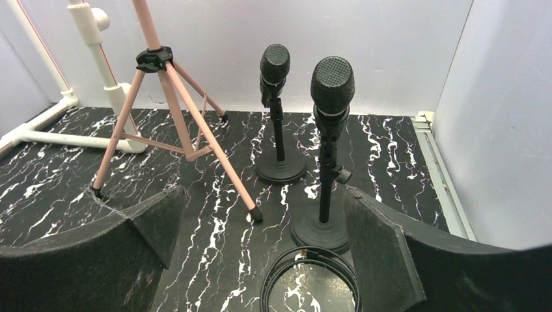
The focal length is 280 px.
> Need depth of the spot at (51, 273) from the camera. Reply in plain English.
Looks like 60 millimeters.
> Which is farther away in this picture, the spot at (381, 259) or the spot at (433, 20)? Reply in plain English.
I'd go with the spot at (433, 20).
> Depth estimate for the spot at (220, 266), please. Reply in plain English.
About 448 millimeters.
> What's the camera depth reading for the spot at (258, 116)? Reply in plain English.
784 millimeters or so.
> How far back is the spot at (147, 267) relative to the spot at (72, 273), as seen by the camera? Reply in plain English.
Roughly 39 millimeters.
